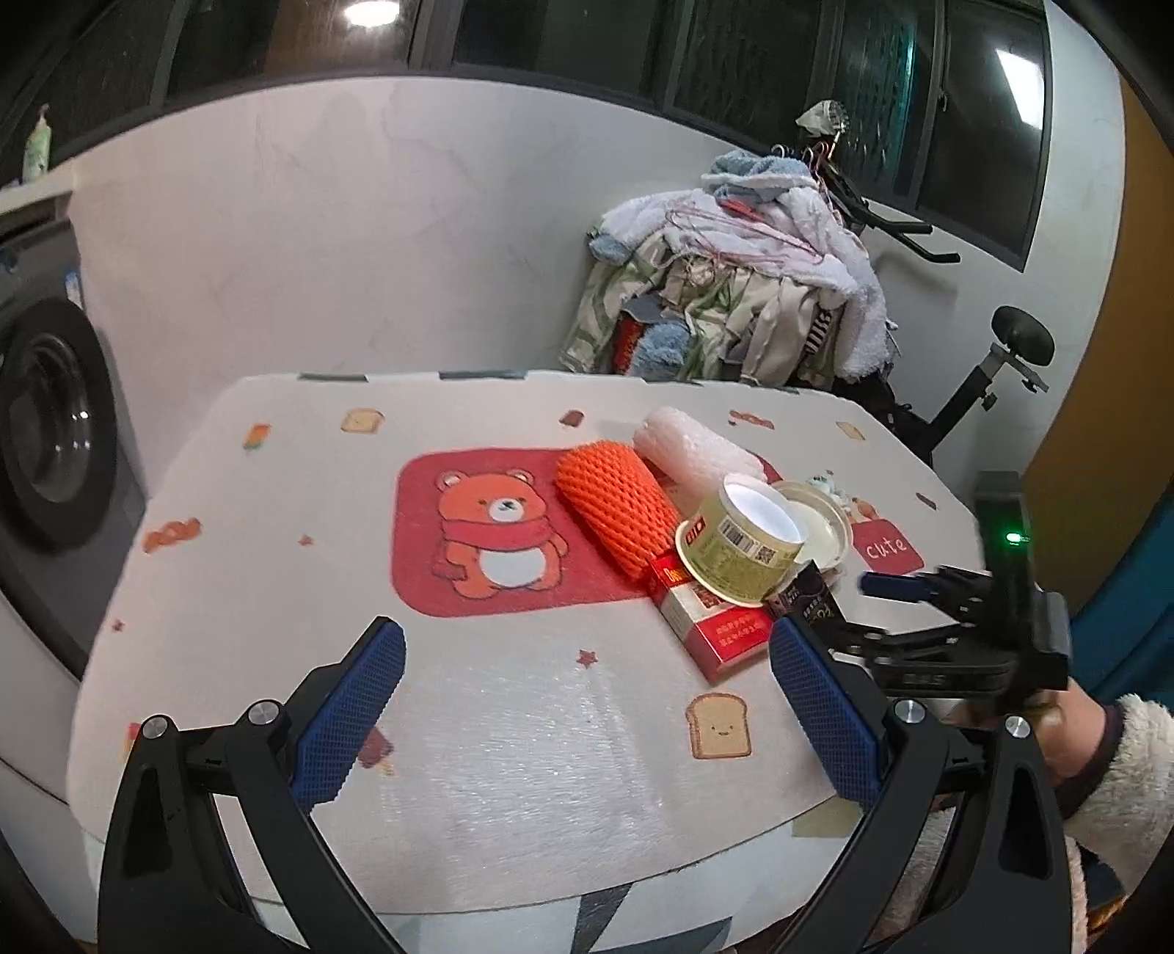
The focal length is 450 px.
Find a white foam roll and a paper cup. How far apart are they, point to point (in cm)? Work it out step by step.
White foam roll: pixel (695, 455), depth ≈ 34.6 cm
Paper cup: pixel (739, 544), depth ≈ 26.5 cm
Gap across the image ≈ 6.1 cm
Depth gap = 34.6 - 26.5 = 8.1 cm
Distance = sqrt(gap across the image^2 + depth gap^2) = sqrt(6.1^2 + 8.1^2) = 10.1 cm
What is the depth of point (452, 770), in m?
0.20
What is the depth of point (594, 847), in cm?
17.4
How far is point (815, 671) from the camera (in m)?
0.08
